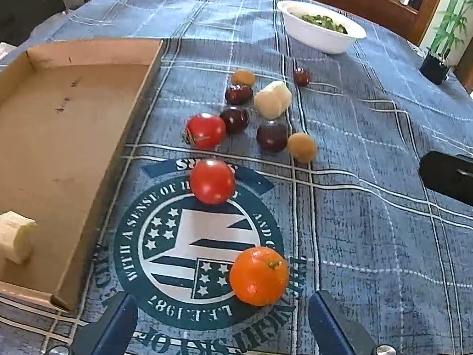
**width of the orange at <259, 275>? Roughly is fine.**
My estimate is 4 cm.

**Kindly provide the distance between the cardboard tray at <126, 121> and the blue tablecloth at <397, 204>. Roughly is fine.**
It comes to 25 cm.

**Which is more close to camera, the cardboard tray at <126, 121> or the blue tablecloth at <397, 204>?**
The nearer one is the cardboard tray.

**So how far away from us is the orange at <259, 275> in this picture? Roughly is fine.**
Maybe 16 cm.

